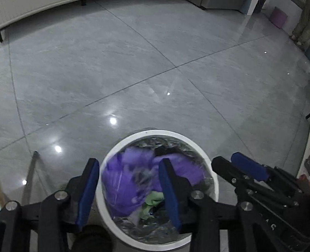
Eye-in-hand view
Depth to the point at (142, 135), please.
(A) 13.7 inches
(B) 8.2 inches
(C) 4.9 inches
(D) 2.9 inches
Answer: A
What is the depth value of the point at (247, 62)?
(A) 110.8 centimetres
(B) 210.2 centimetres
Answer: A
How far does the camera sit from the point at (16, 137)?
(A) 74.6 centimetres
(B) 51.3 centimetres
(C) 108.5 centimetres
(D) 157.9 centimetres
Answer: B
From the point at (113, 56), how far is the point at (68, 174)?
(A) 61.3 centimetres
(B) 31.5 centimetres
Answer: A
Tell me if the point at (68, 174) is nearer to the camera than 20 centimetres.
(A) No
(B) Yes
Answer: A
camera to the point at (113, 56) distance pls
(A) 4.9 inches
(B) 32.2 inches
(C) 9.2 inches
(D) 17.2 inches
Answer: B
